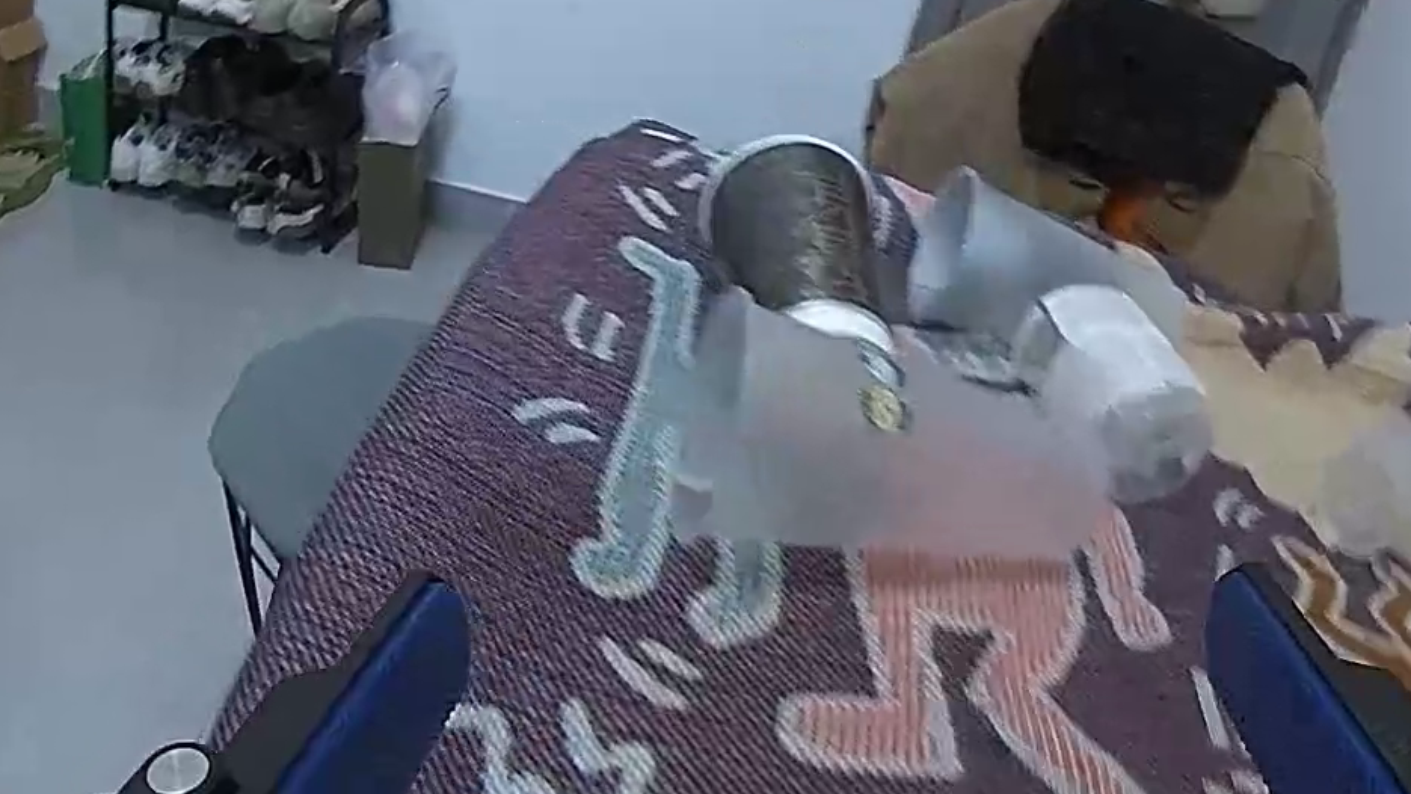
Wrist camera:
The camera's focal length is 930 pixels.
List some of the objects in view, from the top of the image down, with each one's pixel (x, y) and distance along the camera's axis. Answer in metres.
frosted plastic cup: [983, 257]; 0.471 m
frosted plastic cup: [1090, 355]; 0.419 m
frosted plastic cup: [796, 433]; 0.284 m
gray stool: [281, 443]; 0.725 m

